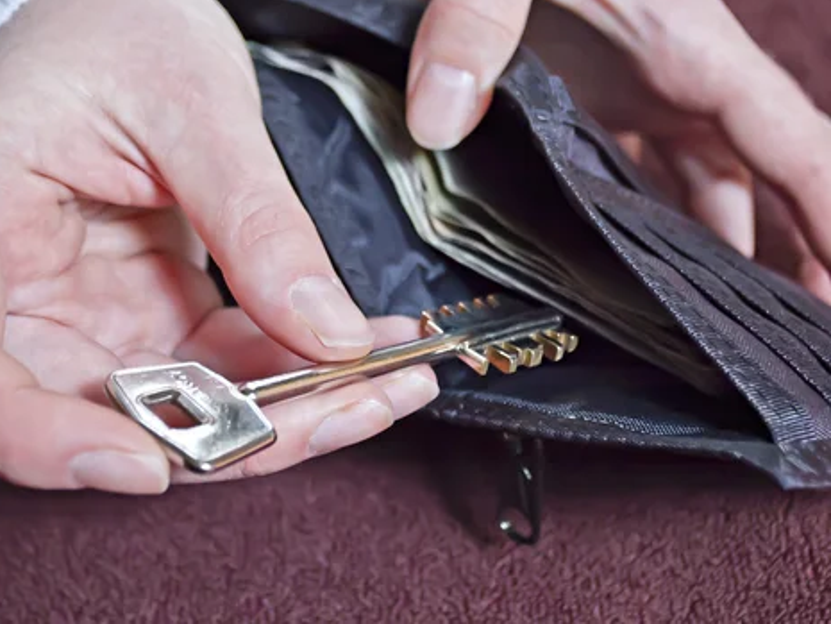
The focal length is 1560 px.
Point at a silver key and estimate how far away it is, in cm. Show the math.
Location: (252, 431)
Endpoints: (131, 417), (560, 320)
Apparent span = √((560 − 131)² + (417 − 320)²) = 440 px
Actual span ≈ 7.9 cm
Distance from the camera = focal length × actual span / apparent span = 1560 × 7.9 / 440 = 28.0 cm
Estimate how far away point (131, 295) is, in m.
0.342
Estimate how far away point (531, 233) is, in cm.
33.6
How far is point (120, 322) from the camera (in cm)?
33.6
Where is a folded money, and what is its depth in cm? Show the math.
Location: (503, 222)
Endpoints: (252, 43), (721, 387)
Apparent span = √((721 − 252)² + (387 − 43)²) = 582 px
Actual span ≈ 12.7 cm
Distance from the camera = focal length × actual span / apparent span = 1560 × 12.7 / 582 = 34.0 cm
